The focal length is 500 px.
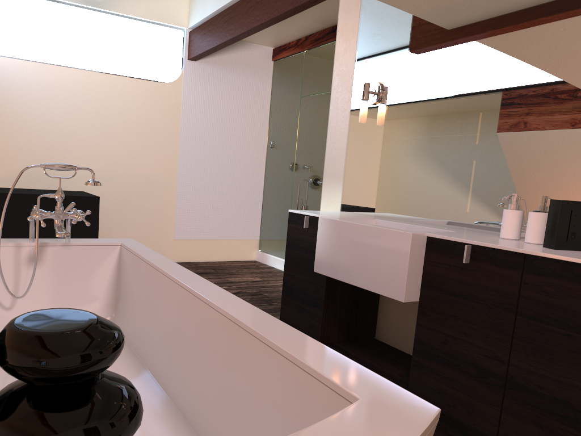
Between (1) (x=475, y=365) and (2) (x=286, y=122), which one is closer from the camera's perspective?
(1) (x=475, y=365)

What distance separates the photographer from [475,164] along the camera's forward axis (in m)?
2.16

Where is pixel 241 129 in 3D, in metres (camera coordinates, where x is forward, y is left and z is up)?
(5.81, 0.56, 1.26)

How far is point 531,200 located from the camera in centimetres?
194

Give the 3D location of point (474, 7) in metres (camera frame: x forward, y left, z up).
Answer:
(2.20, -0.80, 1.01)

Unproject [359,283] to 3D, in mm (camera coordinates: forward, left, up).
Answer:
(2131, -292, -193)

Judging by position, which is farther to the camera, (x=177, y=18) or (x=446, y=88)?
(x=177, y=18)

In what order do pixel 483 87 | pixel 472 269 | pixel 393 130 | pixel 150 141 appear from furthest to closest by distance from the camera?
pixel 150 141, pixel 393 130, pixel 483 87, pixel 472 269

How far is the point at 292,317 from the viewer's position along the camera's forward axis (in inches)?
108

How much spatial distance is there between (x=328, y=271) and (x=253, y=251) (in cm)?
386

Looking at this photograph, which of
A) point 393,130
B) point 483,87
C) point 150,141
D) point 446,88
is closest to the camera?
point 483,87

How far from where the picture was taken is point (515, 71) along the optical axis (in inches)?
79.3

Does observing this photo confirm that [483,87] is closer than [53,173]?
Yes

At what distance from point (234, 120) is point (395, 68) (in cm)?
339

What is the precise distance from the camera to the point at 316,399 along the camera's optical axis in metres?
0.97

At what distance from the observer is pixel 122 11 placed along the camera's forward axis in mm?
5025

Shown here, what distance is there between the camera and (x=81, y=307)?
232 centimetres

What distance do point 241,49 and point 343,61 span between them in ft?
9.92

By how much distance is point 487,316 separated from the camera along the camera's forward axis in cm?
168

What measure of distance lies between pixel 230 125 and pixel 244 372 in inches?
189

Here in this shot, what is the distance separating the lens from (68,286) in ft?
7.56

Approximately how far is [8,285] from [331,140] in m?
1.91

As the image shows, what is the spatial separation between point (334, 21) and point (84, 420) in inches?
194
